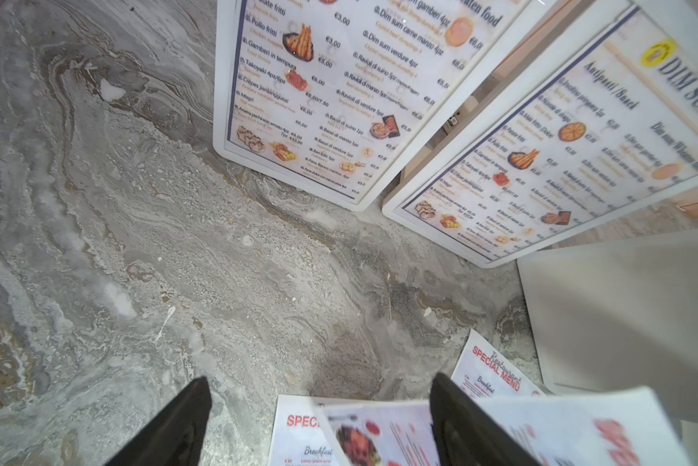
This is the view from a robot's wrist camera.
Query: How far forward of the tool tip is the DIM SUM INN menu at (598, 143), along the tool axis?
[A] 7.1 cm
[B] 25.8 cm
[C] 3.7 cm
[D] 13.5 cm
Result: [D]
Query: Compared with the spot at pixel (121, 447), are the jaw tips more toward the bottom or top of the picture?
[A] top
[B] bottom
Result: [A]
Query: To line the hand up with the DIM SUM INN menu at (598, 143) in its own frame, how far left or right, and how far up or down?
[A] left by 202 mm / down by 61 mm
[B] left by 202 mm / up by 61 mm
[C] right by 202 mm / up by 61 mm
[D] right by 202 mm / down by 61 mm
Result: [C]
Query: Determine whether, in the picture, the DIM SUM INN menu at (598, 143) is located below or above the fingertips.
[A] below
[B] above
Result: [B]
